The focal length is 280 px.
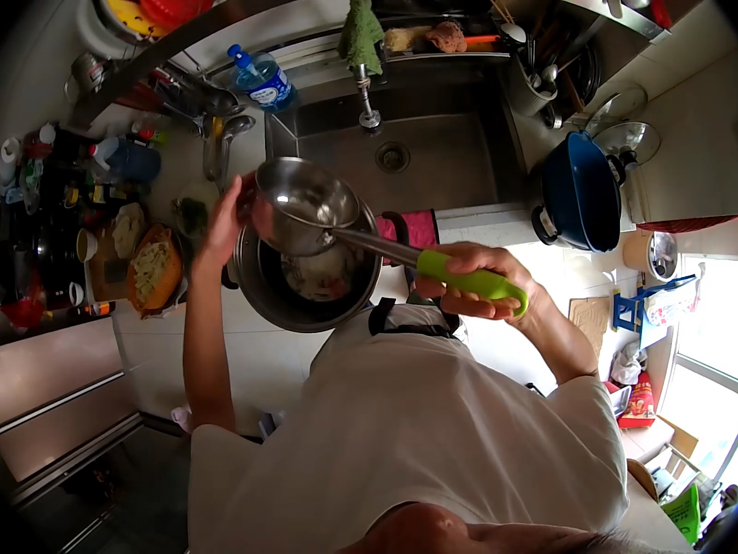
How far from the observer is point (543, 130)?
23.51 inches

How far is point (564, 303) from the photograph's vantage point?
136.7 cm

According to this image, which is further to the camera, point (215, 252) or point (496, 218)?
point (496, 218)

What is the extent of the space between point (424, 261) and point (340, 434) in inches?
7.72

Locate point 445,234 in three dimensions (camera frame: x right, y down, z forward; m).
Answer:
(0.182, -0.099, 0.652)

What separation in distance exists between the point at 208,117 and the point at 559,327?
35.66 inches

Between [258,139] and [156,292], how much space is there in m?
0.51

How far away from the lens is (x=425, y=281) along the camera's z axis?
0.927 feet

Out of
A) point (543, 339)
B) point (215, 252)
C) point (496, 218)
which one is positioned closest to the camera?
point (543, 339)

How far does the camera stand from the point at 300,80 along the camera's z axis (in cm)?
62.6

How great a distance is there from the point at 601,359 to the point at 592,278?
58.4cm

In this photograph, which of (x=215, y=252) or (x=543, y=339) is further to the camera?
(x=215, y=252)

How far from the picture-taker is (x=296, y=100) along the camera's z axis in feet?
2.09

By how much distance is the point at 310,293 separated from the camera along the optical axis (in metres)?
0.67

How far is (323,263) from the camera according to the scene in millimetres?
598

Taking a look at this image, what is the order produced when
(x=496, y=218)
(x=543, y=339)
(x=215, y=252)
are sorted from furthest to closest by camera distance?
(x=496, y=218) > (x=215, y=252) > (x=543, y=339)

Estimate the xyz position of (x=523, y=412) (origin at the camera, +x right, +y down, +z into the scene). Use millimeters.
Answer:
(163, 145, 244)

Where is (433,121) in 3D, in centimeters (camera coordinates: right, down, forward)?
(22.9, -55.0, 88.2)

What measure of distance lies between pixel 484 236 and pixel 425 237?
150mm

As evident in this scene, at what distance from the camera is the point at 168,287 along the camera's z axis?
0.62 metres

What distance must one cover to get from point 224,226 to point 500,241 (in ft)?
1.99

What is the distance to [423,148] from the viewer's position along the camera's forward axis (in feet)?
3.37
